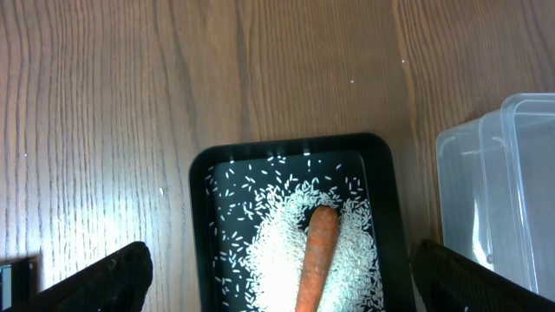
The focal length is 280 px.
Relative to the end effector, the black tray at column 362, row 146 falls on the right.
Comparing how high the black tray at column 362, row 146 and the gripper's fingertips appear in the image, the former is higher.
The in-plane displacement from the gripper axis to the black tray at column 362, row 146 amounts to 3.4in to the right and 1.9in down.
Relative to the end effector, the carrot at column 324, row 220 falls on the right.
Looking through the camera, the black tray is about 11.5in away.
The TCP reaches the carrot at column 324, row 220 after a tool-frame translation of 1.7in to the right, 3.8in down and 5.5in forward.
